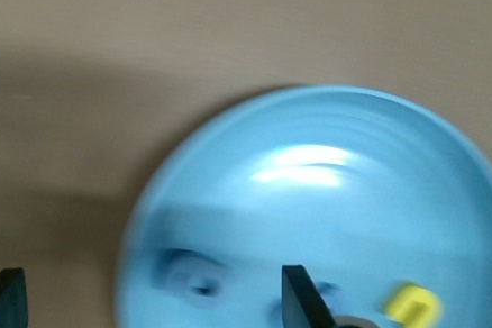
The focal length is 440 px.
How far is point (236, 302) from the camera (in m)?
0.219
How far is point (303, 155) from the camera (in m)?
0.219
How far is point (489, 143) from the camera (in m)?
0.233
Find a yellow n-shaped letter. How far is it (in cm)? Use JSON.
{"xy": [413, 308], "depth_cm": 22.5}
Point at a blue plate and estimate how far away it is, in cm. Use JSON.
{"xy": [346, 182], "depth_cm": 22.3}
